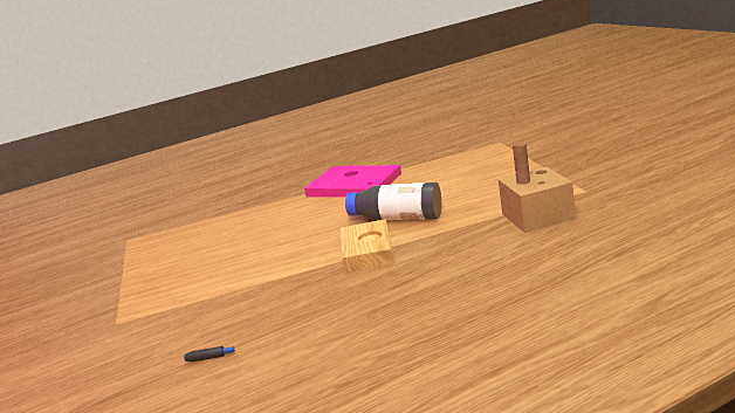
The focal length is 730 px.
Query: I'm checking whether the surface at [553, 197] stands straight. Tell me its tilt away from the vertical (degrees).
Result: 0°.
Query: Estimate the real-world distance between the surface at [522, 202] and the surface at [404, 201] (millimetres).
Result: 152 mm.
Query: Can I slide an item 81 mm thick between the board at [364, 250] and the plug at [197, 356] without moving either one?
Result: Yes.
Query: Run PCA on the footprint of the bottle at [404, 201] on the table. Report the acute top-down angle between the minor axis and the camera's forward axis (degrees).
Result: 18°.
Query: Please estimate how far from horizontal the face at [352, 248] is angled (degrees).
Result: 0°.
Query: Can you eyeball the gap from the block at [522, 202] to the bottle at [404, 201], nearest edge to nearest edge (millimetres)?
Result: 79 mm.
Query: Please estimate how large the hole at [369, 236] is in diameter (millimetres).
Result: 28 mm.
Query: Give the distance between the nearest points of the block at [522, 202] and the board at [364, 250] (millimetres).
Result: 141 mm.
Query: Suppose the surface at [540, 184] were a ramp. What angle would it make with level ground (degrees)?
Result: 2°.
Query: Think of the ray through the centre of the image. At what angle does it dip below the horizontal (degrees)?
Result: 22°.
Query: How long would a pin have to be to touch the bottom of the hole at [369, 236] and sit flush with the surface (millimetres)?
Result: 5 mm.
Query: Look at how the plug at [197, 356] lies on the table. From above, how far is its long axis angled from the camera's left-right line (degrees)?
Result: 1°.
